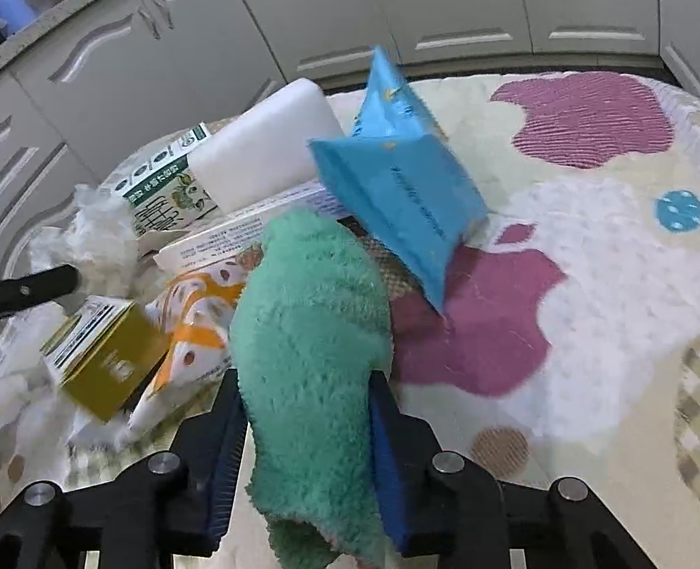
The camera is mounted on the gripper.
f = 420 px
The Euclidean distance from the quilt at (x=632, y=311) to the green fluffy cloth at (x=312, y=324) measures 13.4 centimeters.
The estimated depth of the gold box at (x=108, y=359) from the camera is 14.7 centimeters.
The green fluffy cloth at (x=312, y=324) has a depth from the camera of 11.6 centimeters.
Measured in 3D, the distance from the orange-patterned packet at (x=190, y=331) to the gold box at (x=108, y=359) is 3.7 centimeters.
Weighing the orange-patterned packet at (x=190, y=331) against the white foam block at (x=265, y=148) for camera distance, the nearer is the orange-patterned packet.
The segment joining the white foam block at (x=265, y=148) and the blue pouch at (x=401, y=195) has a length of 10.6 centimeters.
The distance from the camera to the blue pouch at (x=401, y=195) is 15.7 centimeters.
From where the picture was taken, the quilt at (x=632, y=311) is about 14.8 centimeters away.
